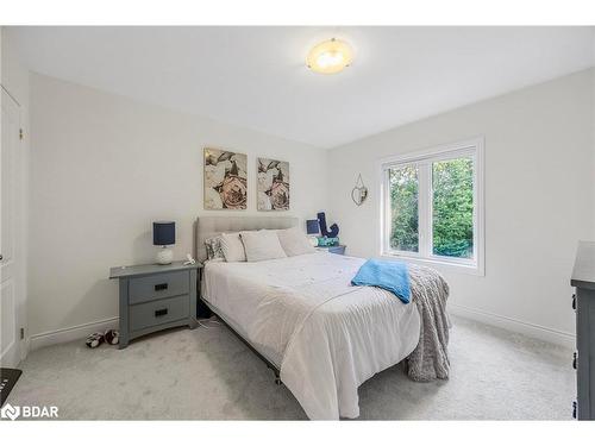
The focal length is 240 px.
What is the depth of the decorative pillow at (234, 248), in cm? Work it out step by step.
Edge pixels: (232, 232), (232, 262)
Actual size ~ 34.1 cm
Apparent size = 262 - 232 = 30 px
Depth = focal length * actual size / apparent size = 240 * 34.1 / 30 = 272.8 cm
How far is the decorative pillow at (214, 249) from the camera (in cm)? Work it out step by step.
Edge pixels: (214, 236), (214, 260)
Actual size ~ 28.0 cm
Apparent size = 260 - 236 = 24 px
Depth = focal length * actual size / apparent size = 240 * 28.0 / 24 = 280.0 cm
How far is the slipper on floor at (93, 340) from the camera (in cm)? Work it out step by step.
Edge pixels: (86, 340), (103, 340)
Actual size ~ 15.6 cm
Apparent size = 103 - 86 = 17 px
Depth = focal length * actual size / apparent size = 240 * 15.6 / 17 = 220.2 cm
